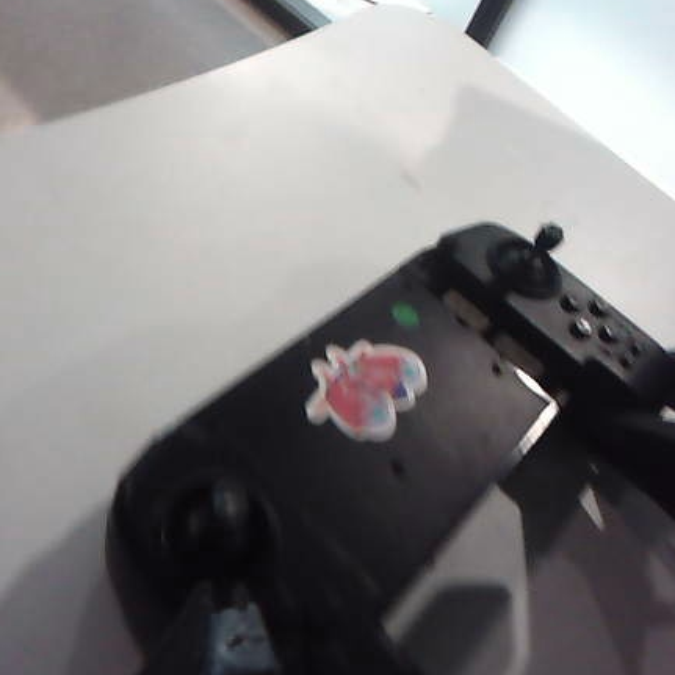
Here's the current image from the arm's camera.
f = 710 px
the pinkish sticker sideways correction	4 cm right
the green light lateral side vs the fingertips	Right
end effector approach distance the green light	17 cm
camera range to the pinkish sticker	24 cm
